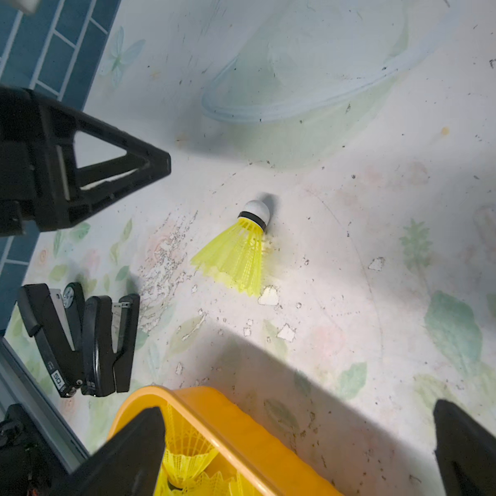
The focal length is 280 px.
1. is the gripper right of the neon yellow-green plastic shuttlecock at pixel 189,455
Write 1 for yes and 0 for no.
1
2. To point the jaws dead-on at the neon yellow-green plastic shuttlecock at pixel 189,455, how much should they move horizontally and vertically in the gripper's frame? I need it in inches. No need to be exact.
The gripper should go 3 in to the left and 5 in down.
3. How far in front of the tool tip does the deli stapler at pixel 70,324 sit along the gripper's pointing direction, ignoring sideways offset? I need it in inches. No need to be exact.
About 9 in.
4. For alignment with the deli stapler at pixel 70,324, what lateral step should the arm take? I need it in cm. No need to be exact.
Approximately 31 cm to the left.
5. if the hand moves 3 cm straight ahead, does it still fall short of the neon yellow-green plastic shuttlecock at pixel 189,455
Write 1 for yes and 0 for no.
1
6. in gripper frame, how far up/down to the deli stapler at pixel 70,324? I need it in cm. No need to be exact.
The TCP, moving up or down in the gripper frame to center on the deli stapler at pixel 70,324, needs to go 16 cm down.
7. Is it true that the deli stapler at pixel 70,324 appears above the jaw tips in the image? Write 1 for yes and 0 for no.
1.
